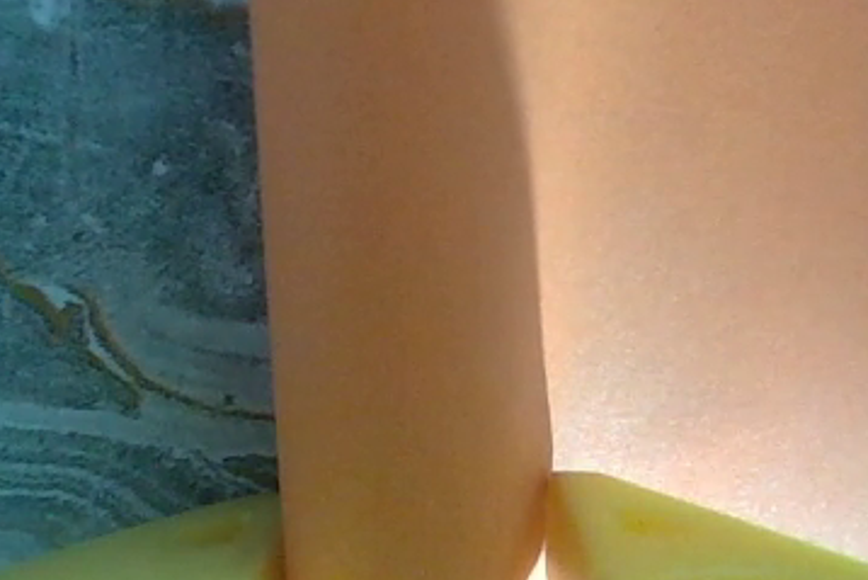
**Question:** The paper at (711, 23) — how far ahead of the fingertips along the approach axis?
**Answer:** 0.007 m

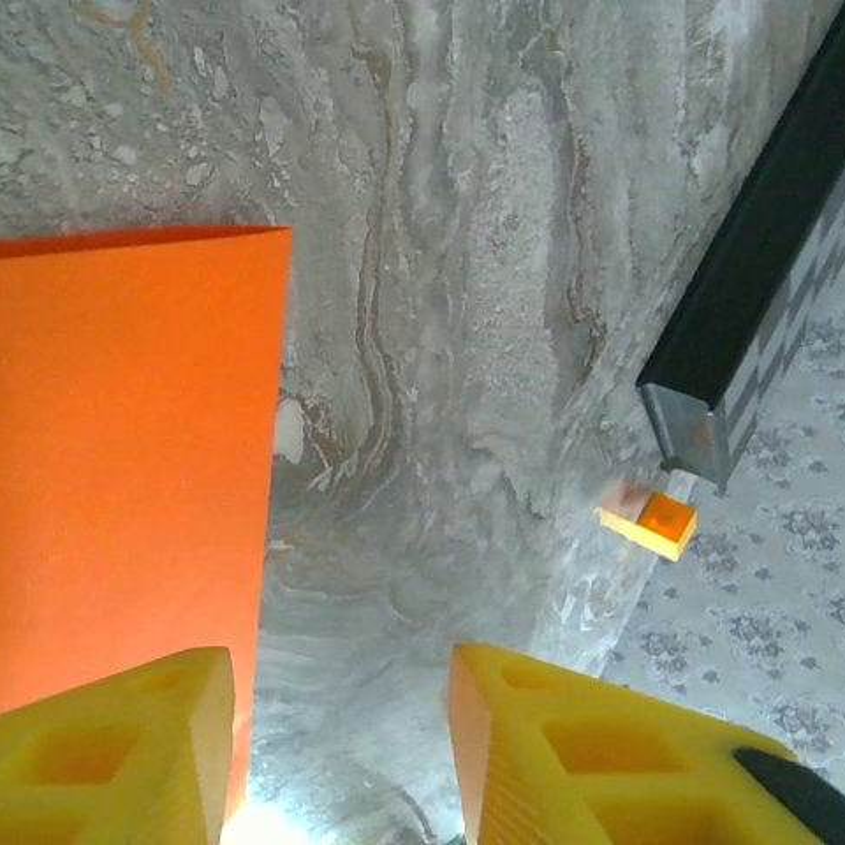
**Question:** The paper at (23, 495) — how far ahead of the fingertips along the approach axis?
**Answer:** 0.038 m

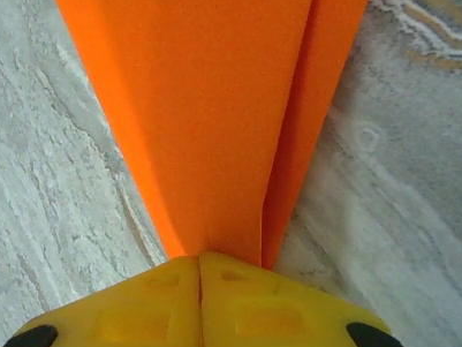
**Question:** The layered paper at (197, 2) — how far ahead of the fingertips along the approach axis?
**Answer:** 0.006 m

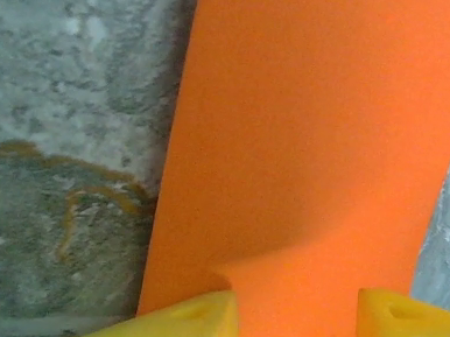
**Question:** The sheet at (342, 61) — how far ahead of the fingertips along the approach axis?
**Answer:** 0.017 m

